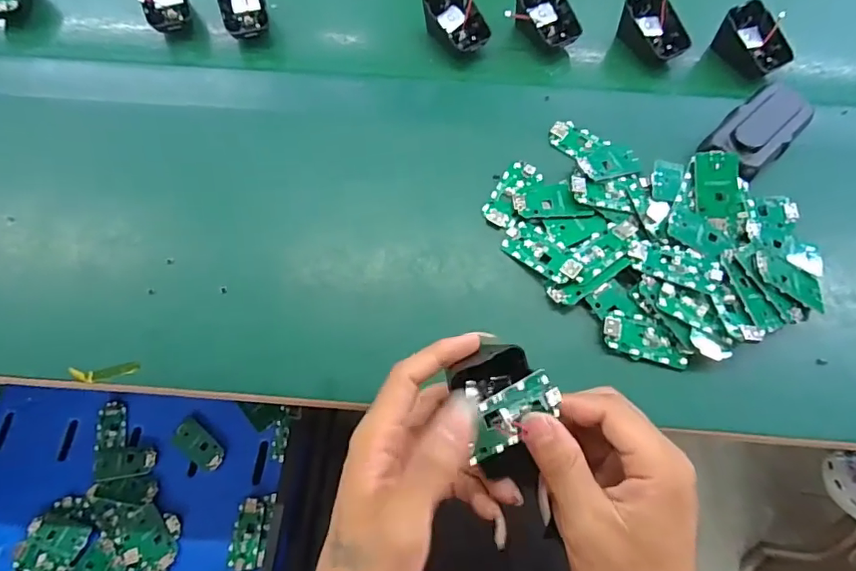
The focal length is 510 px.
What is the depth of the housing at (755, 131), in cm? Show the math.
Opposite edges: (807, 102), (740, 175)
True size ≈ 8.4 cm
Size in pixels = √((807 − 740)² + (175 − 102)²) = 99 px
Depth = focal length × true size / size in pixels = 510 × 8.4 / 99 = 43.3 cm
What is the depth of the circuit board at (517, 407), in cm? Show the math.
Opposite edges: (474, 442), (561, 396)
True size ≈ 5.1 cm
Size in pixels = √((561 − 474)² + (442 − 396)²) = 98 px
Depth = focal length × true size / size in pixels = 510 × 5.1 / 98 = 26.5 cm
